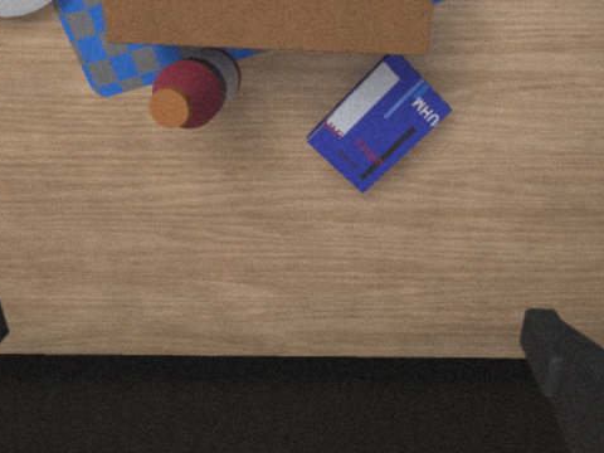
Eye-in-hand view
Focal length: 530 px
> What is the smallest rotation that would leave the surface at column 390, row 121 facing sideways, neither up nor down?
Around 90°
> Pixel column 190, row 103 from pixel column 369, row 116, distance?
Around 19 cm
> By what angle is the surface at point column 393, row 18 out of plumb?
Around 90°
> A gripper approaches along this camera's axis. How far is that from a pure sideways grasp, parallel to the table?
Around 64°
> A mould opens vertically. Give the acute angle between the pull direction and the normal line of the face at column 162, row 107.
Around 0°
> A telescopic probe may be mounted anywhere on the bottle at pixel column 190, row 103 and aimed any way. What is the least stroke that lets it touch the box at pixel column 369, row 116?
Around 8 cm
